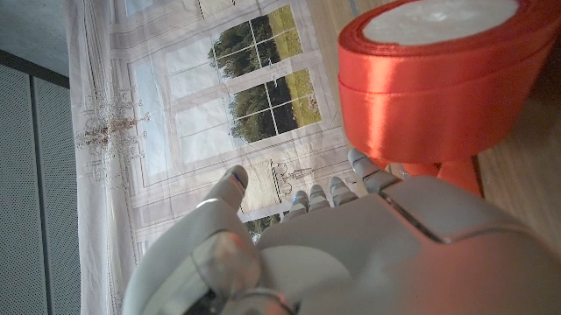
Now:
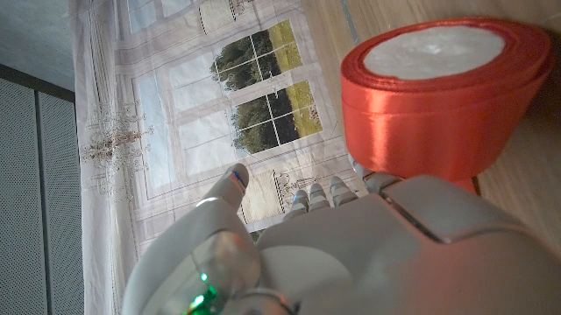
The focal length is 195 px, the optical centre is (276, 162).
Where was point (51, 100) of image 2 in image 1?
[46, 86]
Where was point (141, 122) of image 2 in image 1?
[137, 108]
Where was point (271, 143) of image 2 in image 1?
[269, 133]
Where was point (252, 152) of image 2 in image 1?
[249, 141]
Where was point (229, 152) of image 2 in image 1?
[226, 141]
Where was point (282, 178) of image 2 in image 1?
[279, 168]
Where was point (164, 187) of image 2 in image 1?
[160, 175]
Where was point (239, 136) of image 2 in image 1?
[237, 125]
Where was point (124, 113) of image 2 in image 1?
[120, 99]
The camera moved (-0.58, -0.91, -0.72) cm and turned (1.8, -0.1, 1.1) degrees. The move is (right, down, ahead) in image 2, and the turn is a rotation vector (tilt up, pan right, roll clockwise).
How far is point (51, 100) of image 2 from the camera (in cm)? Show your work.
Match in image 1: (46, 86)
Lens distortion: small, but non-square pixels can throw off triangulation
Depth ~ 121.2 cm
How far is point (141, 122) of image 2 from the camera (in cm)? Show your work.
Match in image 1: (137, 108)
Lens distortion: small
Without the rotation = (137, 108) rotated by (-1.8, 0.1, -1.1) degrees = (138, 117)
Shift in y = 117 - 122 = -5 px, too small to triangulate
Depth ~ 63.4 cm
